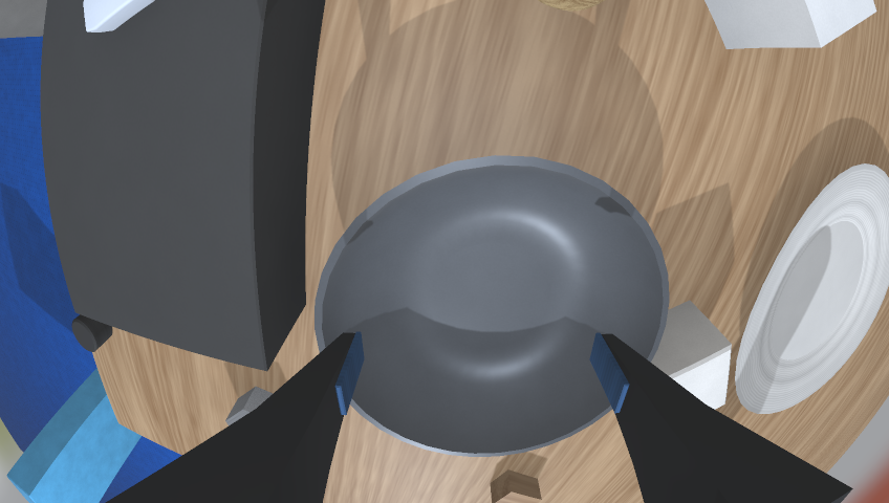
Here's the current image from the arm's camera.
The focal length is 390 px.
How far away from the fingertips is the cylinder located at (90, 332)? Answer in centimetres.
24.2
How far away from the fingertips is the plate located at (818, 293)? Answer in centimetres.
24.9
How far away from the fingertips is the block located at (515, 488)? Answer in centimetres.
16.0
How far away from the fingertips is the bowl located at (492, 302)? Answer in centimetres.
5.2
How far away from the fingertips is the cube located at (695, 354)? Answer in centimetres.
10.6
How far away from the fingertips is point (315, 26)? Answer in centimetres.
13.0
